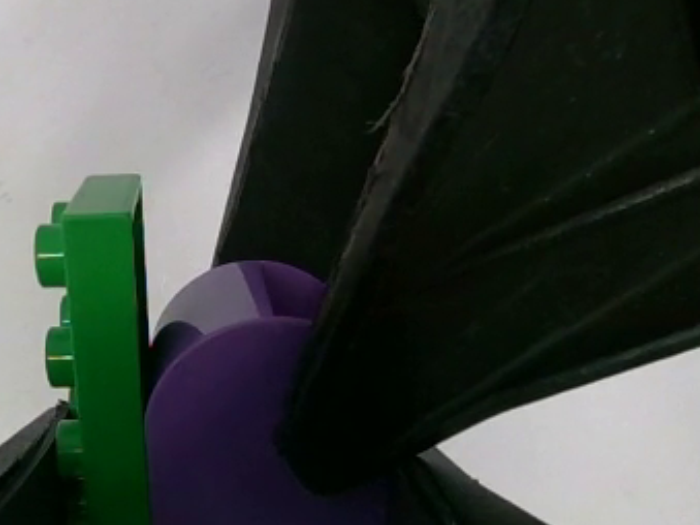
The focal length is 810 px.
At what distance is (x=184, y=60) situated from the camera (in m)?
0.397

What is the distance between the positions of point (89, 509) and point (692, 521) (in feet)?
1.349

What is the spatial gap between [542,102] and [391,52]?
0.203 ft

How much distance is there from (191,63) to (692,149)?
32.7 centimetres

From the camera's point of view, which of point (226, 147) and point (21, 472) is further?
point (226, 147)

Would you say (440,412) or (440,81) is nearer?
(440,81)

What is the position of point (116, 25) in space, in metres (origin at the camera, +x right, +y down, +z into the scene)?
(-0.113, -0.114, 0.389)

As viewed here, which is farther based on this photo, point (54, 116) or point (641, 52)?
point (54, 116)

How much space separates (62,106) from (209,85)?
0.072 meters

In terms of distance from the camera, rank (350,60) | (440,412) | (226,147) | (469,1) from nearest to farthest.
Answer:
1. (469,1)
2. (440,412)
3. (350,60)
4. (226,147)

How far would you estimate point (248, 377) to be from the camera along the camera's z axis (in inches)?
4.60

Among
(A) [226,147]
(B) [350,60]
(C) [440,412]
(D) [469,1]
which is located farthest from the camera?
(A) [226,147]

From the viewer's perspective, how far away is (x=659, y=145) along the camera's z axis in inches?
4.24

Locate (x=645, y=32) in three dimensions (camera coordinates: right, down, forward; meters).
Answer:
(0.035, -0.027, 0.102)

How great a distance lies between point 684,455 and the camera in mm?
453

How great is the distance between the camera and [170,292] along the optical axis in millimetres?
368

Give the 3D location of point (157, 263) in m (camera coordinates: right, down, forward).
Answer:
(-0.089, 0.001, 0.370)

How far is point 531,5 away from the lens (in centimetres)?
9.6

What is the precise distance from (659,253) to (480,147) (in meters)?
0.033

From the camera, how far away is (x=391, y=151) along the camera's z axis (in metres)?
0.102

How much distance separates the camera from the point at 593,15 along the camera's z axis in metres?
0.099

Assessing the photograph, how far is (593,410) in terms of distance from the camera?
0.439 m

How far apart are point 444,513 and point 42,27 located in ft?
1.138
